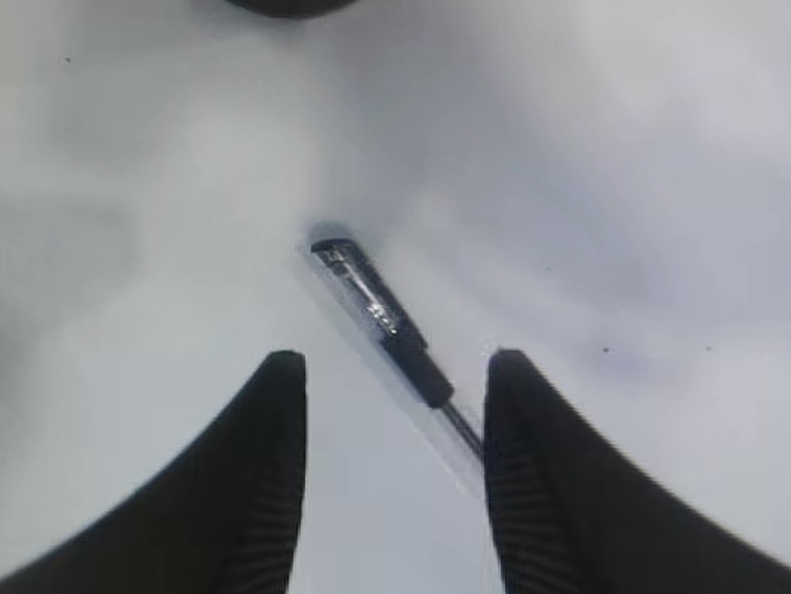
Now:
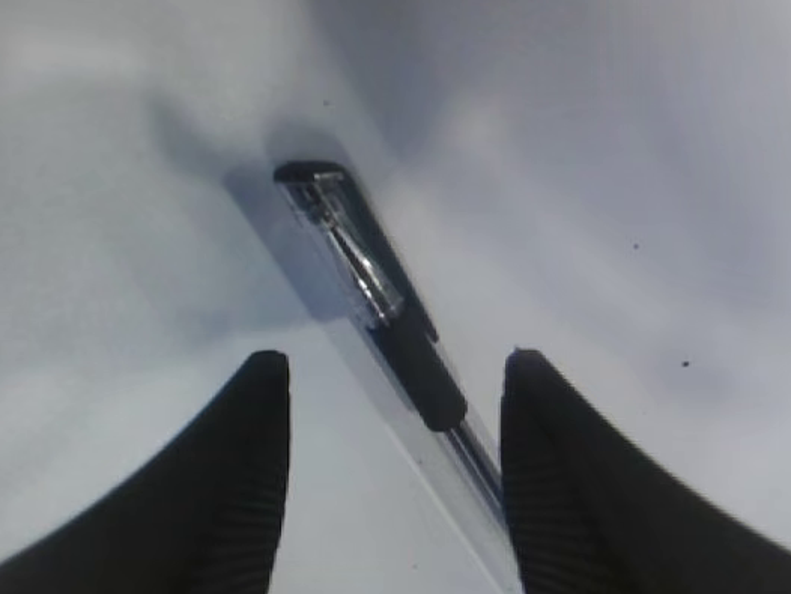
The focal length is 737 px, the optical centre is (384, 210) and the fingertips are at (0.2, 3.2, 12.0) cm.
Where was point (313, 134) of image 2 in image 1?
[335, 224]
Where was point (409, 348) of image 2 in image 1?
[408, 353]
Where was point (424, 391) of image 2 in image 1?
[421, 378]
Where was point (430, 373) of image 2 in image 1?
[423, 365]
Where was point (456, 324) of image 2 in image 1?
[438, 335]
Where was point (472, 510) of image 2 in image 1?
[463, 461]
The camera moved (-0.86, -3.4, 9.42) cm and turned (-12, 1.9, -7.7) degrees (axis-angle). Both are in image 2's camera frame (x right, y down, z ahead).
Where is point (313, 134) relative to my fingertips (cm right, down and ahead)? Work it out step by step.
Same point in image 1: (335, 224)
Lens distortion: small
Without the rotation = (335, 224) rotated by (12, -1.9, 7.7) degrees = (318, 60)
Disparity in y = 60 - 134 = -74 px
Pixels from centre = 60 - 210 = -150 px
Depth = (focal length · move down - pixels from centre · move ahead) / disparity = (737 · (-3.4) - (-150) · 9.42) / (-74) = (-2505.8 - (-1413)) / (-74) = -1092.8 / (-74) = 14.8 cm
Right of the camera = (x - centre x) · depth / focal length = (313 - 384) · 14.8 / 737 = -1.4 cm
Down from the camera = (y - centre y) · depth / focal length = (134 - 210) · 14.8 / 737 = -1.5 cm
From the fingertips = (right, down, depth) - fingertips = (-1.4, -1.5, 14.8) - (0.2, 3.2, 12.0) = (-1.6, -4.7, 2.8) cm
Would the fingertips close on that exact spot? no
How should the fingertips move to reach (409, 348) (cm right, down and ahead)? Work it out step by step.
Same point in image 1: (408, 353)
Lens distortion: small
Without the rotation = (408, 353) rotated by (12, -1.9, 7.7) degrees = (375, 198)
Disparity in y = 198 - 348 = -150 px
Pixels from centre = 198 - 210 = -12 px
Depth = (focal length · move down - pixels from centre · move ahead) / disparity = (737 · (-3.4) - (-12) · 9.42) / (-150) = (-2505.8 - (-113.04)) / (-150) = -2392.76 / (-150) = 16.0 cm
Right of the camera = (x - centre x) · depth / focal length = (409 - 384) · 16.0 / 737 = 0.5 cm
Down from the camera = (y - centre y) · depth / focal length = (348 - 210) · 16.0 / 737 = 3.0 cm
From the fingertips = (right, down, depth) - fingertips = (0.5, 3.0, 16.0) - (0.2, 3.2, 12.0) = (0.3, -0.2, 4.0) cm
Would the fingertips close on that exact spot? no
